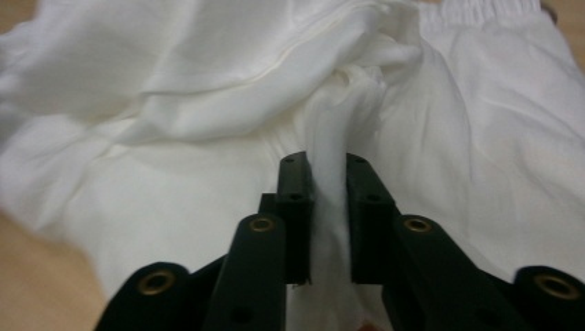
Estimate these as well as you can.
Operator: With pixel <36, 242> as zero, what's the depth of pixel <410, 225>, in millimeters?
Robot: I'd say -118 mm.
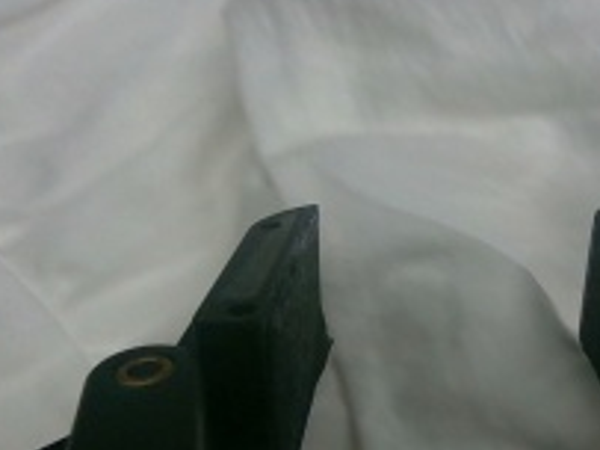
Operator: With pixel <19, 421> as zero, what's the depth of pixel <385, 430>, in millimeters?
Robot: I'd say -34 mm.
